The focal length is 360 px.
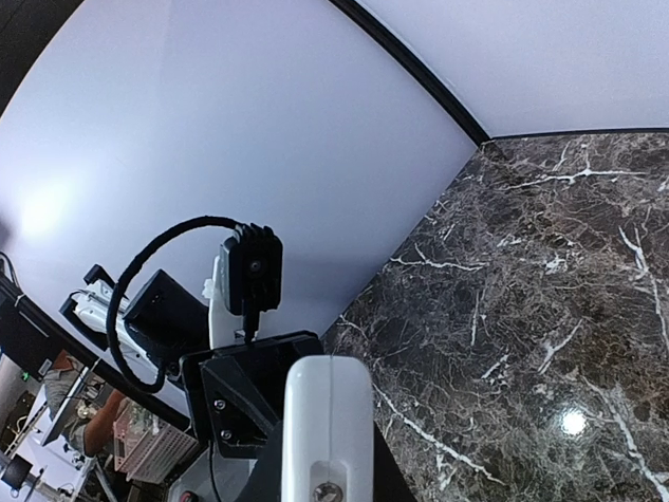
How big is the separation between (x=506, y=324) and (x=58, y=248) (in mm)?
868

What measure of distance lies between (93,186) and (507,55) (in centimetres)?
84.4

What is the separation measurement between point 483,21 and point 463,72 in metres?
0.172

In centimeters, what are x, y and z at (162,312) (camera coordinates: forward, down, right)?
(26.4, 4.9, -13.7)

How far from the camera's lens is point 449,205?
27.77 inches

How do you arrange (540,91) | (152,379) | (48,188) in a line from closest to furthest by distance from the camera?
(540,91), (48,188), (152,379)

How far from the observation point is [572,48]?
38.5 centimetres

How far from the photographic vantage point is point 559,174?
47.2 centimetres

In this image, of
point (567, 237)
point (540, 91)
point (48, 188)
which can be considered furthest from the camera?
point (48, 188)

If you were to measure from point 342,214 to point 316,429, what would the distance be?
720mm

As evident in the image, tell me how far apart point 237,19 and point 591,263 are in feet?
2.536

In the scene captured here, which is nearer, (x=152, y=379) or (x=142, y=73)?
(x=142, y=73)

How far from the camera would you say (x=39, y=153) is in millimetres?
600

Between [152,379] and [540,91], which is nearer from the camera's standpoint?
[540,91]

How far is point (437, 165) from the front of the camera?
801mm

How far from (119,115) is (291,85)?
14.61 inches

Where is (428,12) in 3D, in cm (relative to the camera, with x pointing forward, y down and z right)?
(55.4, -43.9, 17.6)

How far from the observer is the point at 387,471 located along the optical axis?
6.8cm

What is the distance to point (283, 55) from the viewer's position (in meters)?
0.685

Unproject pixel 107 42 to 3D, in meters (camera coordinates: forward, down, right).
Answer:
(0.591, -0.455, -0.491)

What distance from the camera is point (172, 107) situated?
2.152 ft

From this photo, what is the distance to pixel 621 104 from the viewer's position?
38.6 centimetres
